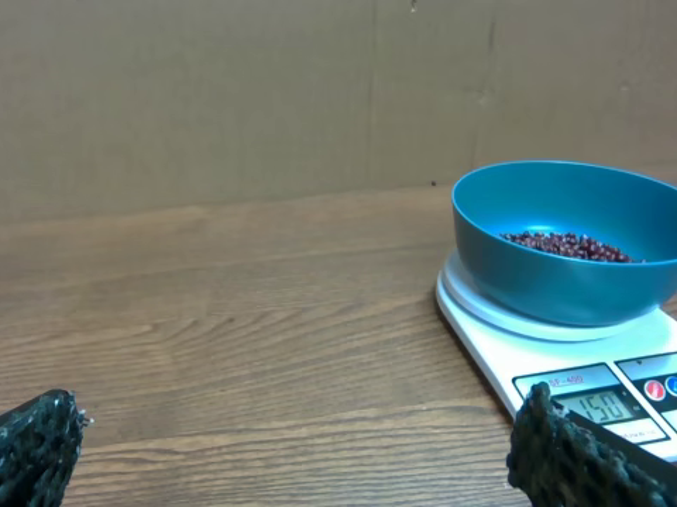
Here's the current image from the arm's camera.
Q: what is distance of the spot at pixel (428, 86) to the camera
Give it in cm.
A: 58.3
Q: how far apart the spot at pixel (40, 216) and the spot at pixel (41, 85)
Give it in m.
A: 0.171
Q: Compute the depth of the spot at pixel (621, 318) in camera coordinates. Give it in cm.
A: 30.5
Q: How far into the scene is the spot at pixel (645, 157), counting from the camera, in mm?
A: 693
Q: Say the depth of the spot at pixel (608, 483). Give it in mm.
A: 73
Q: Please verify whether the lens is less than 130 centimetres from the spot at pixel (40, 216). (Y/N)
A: Y.
